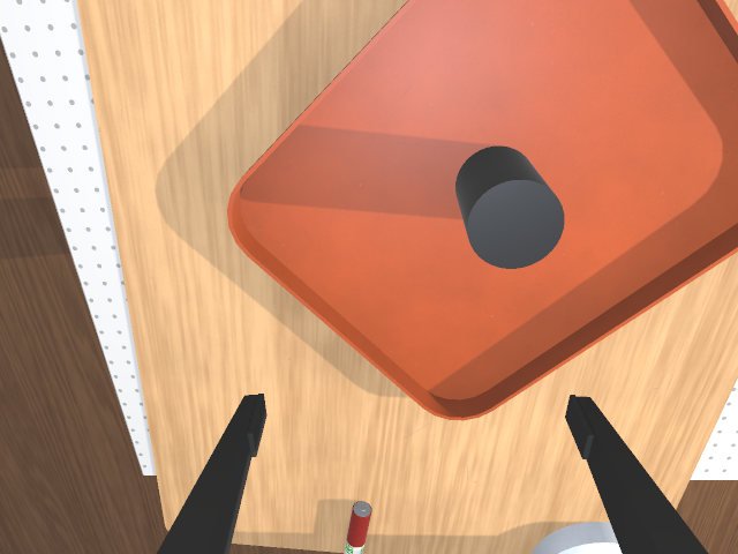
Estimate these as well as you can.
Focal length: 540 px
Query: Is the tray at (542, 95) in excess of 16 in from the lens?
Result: No
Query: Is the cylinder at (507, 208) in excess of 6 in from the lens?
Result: Yes
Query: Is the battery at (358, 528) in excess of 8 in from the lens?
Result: Yes
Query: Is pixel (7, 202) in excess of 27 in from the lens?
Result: Yes
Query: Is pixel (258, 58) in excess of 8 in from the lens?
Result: Yes
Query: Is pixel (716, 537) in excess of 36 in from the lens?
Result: Yes
